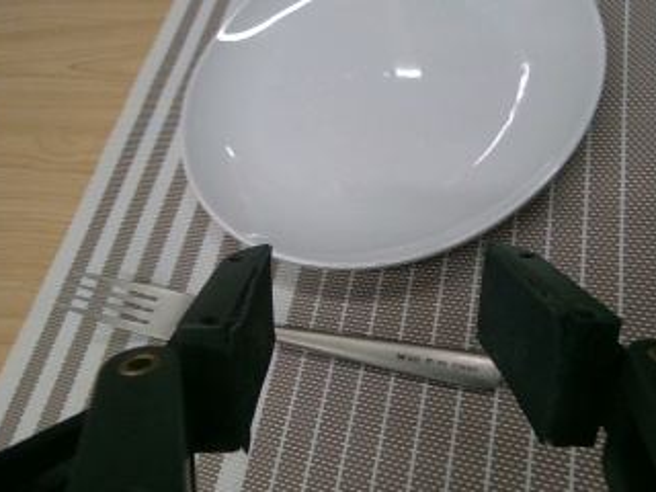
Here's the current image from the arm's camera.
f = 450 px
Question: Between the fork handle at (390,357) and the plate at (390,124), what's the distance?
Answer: Around 11.1 cm.

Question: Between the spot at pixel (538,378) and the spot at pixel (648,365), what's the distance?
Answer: Around 1.7 cm.

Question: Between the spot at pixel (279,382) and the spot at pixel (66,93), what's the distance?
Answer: Around 26.2 cm.

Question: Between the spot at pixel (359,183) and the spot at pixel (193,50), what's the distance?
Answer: Around 16.1 cm.

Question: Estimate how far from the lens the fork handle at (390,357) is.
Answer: Close to 17.3 cm.

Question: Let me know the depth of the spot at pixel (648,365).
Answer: I'd say 6.3 cm.

